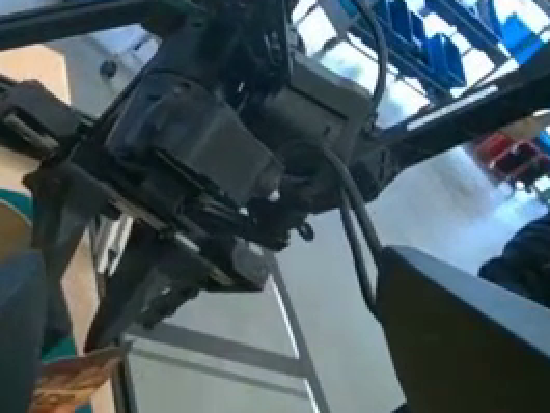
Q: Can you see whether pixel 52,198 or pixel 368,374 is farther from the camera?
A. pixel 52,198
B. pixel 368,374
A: B
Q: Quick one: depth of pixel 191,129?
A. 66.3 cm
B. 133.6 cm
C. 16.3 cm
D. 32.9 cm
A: D
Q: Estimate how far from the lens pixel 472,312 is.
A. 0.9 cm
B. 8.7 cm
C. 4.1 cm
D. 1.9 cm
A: B
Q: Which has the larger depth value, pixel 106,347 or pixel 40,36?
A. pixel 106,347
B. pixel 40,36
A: B
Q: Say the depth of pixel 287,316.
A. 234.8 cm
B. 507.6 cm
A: A
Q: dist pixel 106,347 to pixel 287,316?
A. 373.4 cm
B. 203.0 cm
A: B
